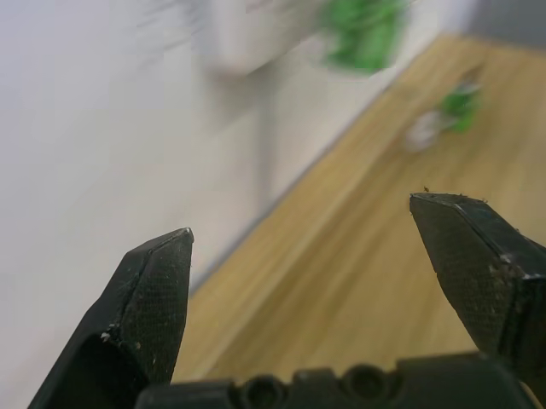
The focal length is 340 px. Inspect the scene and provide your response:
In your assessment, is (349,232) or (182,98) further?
(349,232)

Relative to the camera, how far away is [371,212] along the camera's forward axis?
1.112 ft

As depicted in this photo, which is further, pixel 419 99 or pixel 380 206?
pixel 419 99

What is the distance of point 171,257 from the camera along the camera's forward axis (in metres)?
0.088

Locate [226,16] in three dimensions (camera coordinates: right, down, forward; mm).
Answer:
(-25, -94, 165)

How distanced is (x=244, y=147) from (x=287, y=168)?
86mm

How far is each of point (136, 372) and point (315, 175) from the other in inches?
12.83

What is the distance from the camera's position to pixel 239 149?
0.838 feet

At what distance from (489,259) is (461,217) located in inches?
0.49

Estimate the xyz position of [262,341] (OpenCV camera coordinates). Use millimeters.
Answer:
(-10, 103, 252)

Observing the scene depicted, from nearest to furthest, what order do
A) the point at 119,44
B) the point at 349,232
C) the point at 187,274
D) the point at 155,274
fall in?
1. the point at 155,274
2. the point at 187,274
3. the point at 119,44
4. the point at 349,232

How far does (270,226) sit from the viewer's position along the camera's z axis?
32.6 centimetres

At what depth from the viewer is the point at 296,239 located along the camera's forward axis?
31.5cm

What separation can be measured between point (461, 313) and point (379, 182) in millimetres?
302

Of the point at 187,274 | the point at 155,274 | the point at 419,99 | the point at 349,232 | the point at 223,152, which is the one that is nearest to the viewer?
the point at 155,274

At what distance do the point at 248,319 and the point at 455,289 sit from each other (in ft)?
0.680

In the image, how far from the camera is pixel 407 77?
0.487 metres

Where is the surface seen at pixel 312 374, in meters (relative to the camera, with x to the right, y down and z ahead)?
(0.007, 0.031, 0.060)

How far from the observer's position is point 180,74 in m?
0.177

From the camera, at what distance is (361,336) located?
0.256m

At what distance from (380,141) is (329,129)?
83mm

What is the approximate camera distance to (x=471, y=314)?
73mm

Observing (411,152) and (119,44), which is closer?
(119,44)
